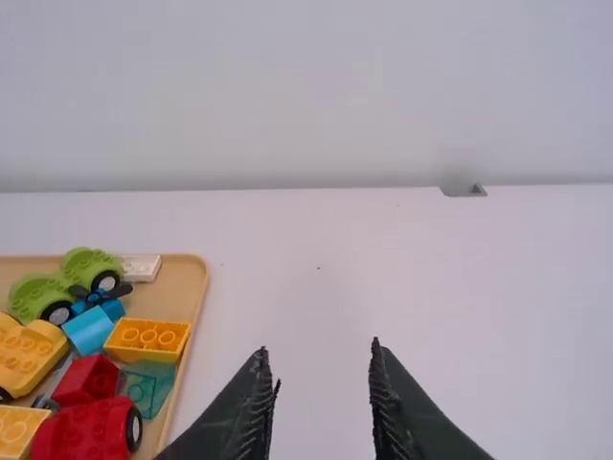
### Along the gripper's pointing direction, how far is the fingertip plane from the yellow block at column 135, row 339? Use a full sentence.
Along the tool axis, the yellow block at column 135, row 339 sits beyond the tool tip by 0.169 m.

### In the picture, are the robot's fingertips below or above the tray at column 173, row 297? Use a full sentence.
In the picture, the robot's fingertips are below the tray at column 173, row 297.

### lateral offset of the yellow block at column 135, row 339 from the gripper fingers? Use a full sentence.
The lateral move that lines the hand up with the yellow block at column 135, row 339 is 0.150 m left.

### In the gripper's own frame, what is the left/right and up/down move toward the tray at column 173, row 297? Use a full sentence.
In gripper coordinates, pointing the fingers straight at the tray at column 173, row 297 calls for a shift of 0.144 m left and 0.152 m down.

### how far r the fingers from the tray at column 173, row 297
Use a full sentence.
The Euclidean distance from the gripper fingertips to the tray is 0.319 m.

